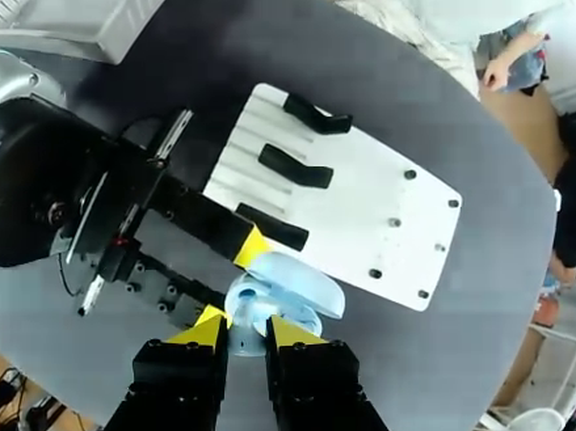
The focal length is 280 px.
Question: Which is closest to the camera between pixel [129, 164] and pixel [93, 123]?
Answer: pixel [129, 164]

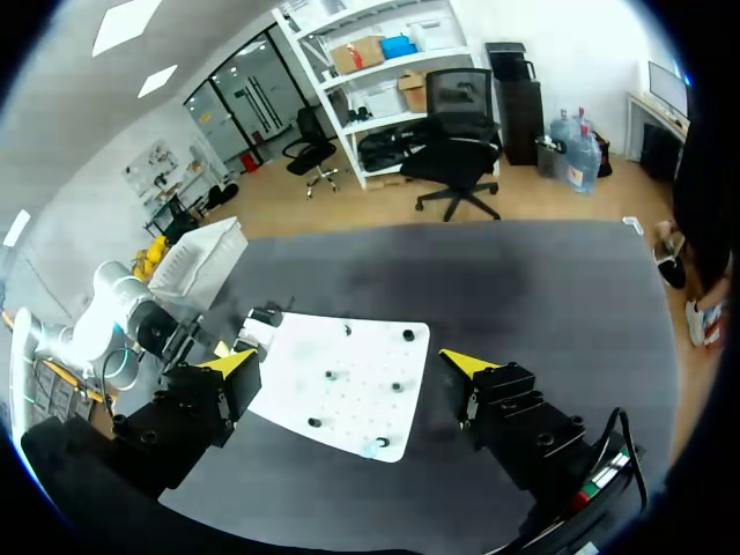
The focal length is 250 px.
Question: Which is closest to the camera between pixel [176, 313] and pixel [176, 353]?
Answer: pixel [176, 353]

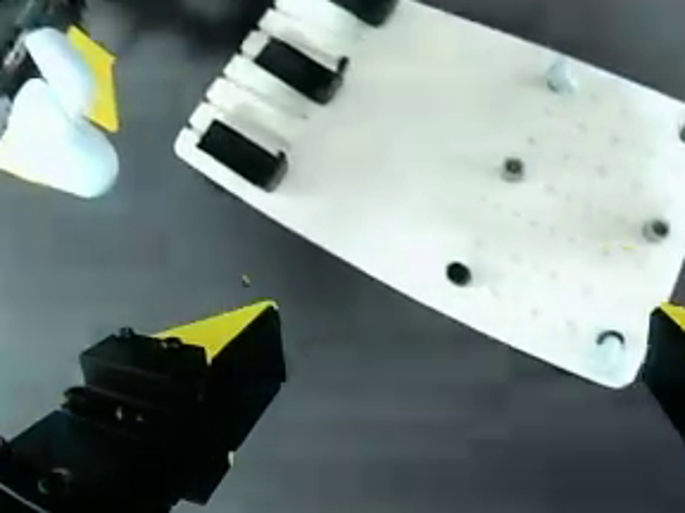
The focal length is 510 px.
Question: Which is closest to the camera between pixel [58, 181] and pixel [260, 62]?
Answer: pixel [58, 181]

